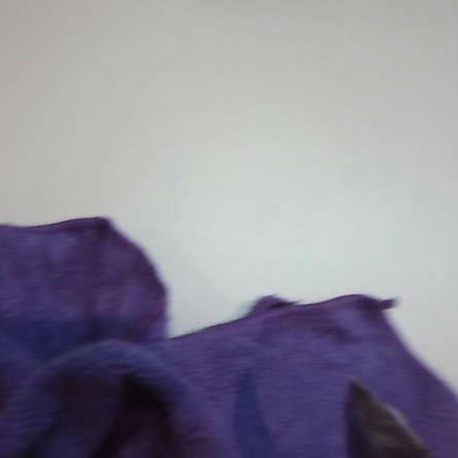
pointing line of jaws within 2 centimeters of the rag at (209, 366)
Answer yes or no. no
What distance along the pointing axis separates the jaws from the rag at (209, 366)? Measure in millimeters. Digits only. 52
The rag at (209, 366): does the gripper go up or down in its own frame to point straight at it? down
